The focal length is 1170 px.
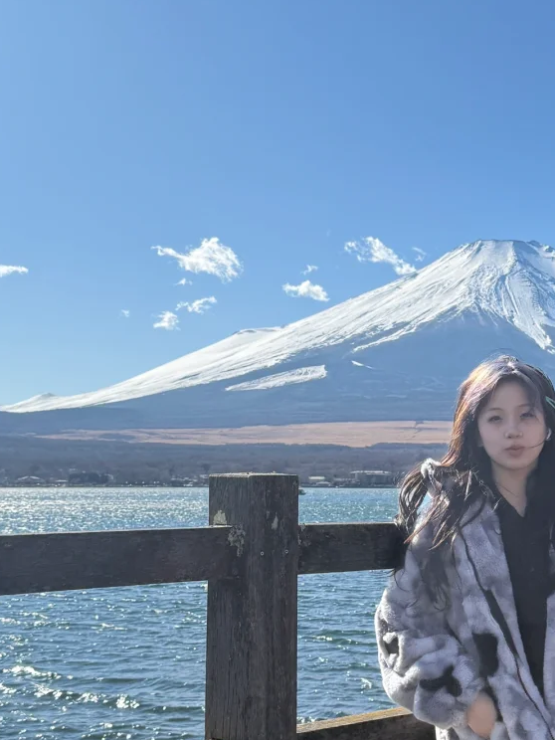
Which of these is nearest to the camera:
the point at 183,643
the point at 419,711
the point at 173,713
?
the point at 419,711

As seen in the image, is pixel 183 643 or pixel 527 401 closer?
pixel 527 401

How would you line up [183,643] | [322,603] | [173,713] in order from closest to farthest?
[173,713]
[183,643]
[322,603]

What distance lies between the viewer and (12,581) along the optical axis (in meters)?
2.20

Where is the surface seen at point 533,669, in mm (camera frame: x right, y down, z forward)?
(540, 633, 2458)

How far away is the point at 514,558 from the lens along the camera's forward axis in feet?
8.37

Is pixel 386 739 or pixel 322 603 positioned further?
pixel 322 603

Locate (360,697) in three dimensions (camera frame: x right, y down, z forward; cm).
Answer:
(105, 411, 1471)

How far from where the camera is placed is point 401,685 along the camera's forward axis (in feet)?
7.84

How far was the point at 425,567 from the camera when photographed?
8.25 feet

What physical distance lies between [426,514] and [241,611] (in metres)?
0.46

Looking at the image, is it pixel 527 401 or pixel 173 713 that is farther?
pixel 173 713

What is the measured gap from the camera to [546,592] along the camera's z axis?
251 centimetres

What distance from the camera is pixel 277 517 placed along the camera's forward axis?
99.6 inches

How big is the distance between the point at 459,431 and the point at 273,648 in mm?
662

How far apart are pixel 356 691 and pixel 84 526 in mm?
49648

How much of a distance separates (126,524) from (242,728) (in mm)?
68413

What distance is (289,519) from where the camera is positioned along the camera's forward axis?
2.54 m

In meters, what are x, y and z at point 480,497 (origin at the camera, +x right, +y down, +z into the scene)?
(0.45, 0.29, 2.60)

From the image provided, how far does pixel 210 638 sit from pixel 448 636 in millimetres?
514

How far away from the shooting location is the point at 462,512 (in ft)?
8.42

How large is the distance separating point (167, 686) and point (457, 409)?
1497 centimetres

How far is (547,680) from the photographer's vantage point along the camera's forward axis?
95.1 inches
